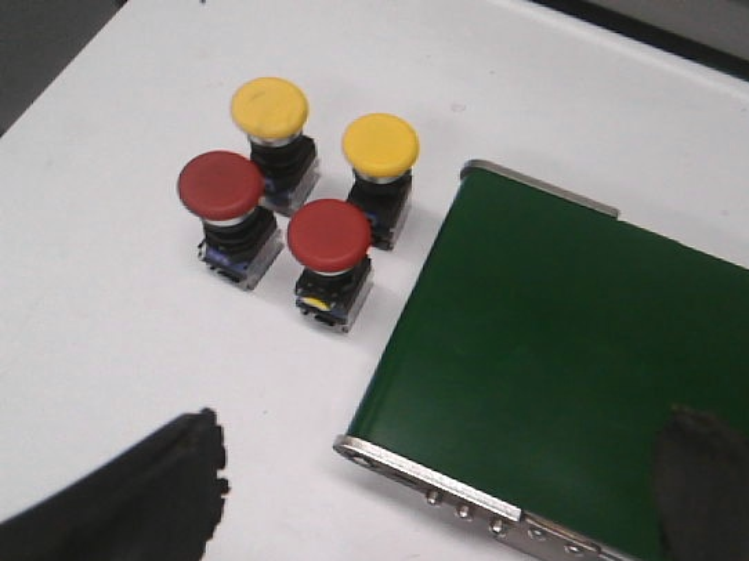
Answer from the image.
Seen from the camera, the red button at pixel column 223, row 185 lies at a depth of 31.8 cm.
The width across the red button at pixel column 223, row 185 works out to 3.8 cm.
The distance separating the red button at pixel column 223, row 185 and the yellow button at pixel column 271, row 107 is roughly 5.2 cm.
